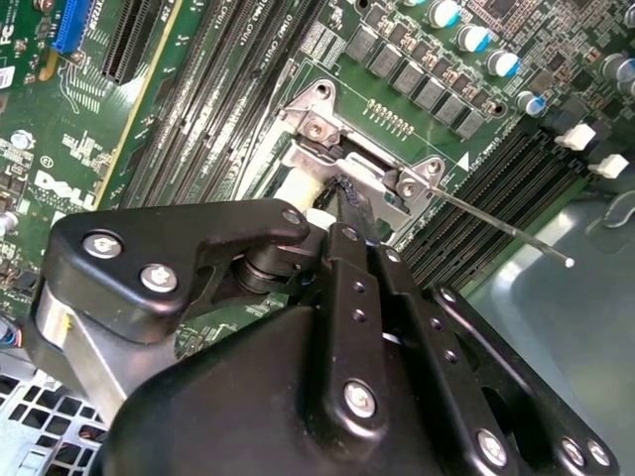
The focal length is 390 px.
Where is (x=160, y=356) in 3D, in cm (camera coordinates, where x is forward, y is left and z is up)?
(7.1, 2.8, -2.2)

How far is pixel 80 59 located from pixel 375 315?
143 mm

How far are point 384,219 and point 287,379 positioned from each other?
4.33 inches

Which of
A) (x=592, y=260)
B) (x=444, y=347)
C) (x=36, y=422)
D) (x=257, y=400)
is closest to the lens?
(x=257, y=400)

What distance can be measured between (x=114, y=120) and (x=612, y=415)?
0.208 m

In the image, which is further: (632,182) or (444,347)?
(632,182)

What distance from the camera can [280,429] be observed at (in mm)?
61

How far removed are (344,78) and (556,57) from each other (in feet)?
0.258

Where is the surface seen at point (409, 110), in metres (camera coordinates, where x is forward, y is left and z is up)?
(0.155, -0.037, 0.049)

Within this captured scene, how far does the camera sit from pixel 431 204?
0.176 meters

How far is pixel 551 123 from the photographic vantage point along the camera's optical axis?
5.51 inches

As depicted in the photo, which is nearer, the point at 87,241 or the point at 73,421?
the point at 87,241

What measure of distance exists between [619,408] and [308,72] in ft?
0.512

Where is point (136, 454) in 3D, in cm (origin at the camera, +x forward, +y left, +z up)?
(4.8, 2.2, -2.7)

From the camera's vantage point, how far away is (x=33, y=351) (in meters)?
0.082

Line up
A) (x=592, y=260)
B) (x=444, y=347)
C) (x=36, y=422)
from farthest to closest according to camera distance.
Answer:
(x=36, y=422), (x=592, y=260), (x=444, y=347)

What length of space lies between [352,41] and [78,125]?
0.372 ft

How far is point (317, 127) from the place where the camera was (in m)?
0.153

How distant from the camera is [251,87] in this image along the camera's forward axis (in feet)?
0.488

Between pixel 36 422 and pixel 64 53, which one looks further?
pixel 36 422

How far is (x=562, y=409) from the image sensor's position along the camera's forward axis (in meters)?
0.094

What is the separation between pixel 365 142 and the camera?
15.6 centimetres

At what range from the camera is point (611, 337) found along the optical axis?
5.44 inches
